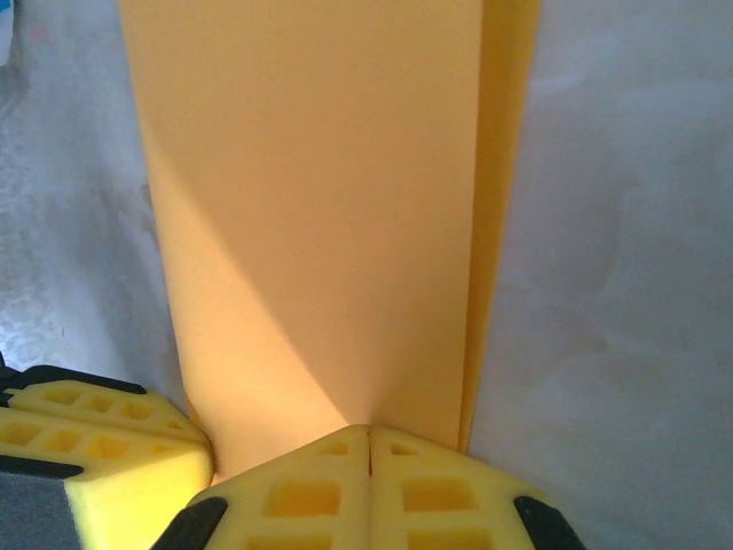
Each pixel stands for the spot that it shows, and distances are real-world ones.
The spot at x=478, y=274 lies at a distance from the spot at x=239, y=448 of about 98 mm.
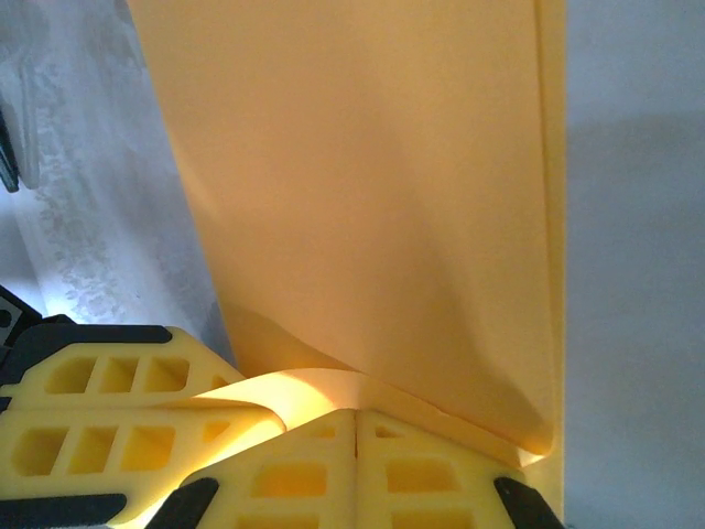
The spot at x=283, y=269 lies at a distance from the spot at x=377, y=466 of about 46 mm.
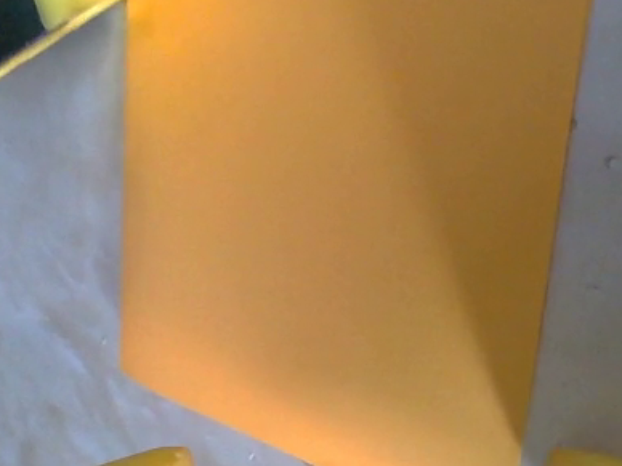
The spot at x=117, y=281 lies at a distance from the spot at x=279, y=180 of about 61 mm.
